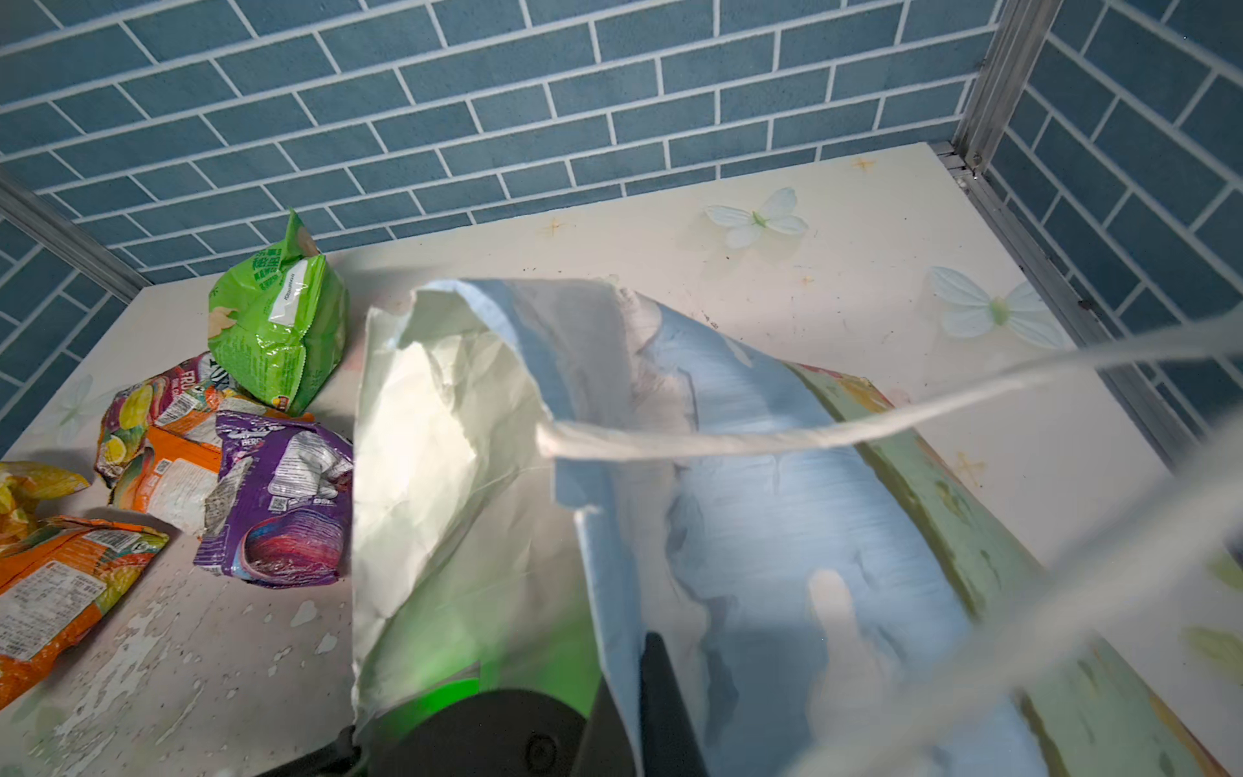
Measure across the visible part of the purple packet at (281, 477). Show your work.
Real size: about 13.2 cm
Edge pixels: (265, 586), (291, 419)
Size in the image = sqrt((291 - 265)^2 + (586 - 419)^2) = 169 px
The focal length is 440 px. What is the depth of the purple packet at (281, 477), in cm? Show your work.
Depth = focal length * real size / size in the image = 440 * 13.2 / 169 = 34.4 cm
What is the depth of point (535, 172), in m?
0.57
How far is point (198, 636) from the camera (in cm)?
35.0
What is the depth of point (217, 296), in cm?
46.7
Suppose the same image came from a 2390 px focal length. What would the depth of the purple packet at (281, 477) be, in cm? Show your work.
Depth = focal length * real size / size in the image = 2390 * 13.2 / 169 = 186.7 cm
